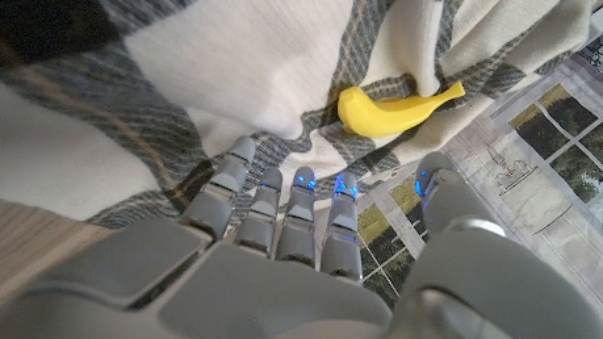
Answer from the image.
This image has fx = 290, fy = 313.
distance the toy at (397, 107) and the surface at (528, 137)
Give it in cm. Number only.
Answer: 57.3
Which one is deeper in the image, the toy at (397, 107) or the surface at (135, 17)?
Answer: toy at (397, 107)
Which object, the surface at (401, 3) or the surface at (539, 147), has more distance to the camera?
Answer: surface at (539, 147)
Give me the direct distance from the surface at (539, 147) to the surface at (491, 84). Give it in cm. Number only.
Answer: 47.7
